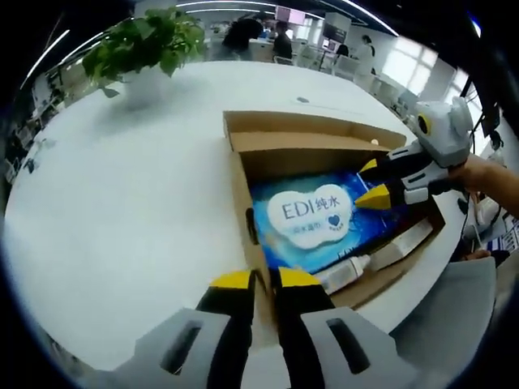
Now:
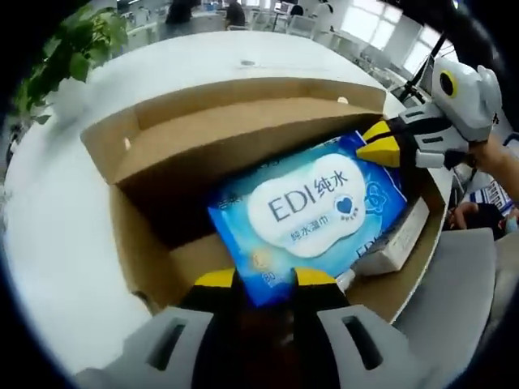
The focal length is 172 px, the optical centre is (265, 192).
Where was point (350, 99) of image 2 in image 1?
[380, 141]
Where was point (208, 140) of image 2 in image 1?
[295, 145]
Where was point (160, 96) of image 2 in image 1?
[244, 111]
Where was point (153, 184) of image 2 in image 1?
[258, 160]
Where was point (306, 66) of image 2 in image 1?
[349, 109]
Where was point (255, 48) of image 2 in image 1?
[308, 87]
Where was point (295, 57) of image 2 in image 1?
[340, 101]
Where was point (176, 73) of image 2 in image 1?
[245, 95]
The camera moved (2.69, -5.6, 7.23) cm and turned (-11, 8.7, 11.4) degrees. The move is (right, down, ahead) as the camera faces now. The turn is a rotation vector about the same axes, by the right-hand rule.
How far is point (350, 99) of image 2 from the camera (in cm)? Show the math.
Same point in image 1: (380, 141)
Lens distortion: too large to triangulate
Estimated depth ≈ 21.5 cm
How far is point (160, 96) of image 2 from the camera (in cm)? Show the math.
Same point in image 1: (244, 111)
Lens distortion: too large to triangulate
Estimated depth ≈ 16.5 cm
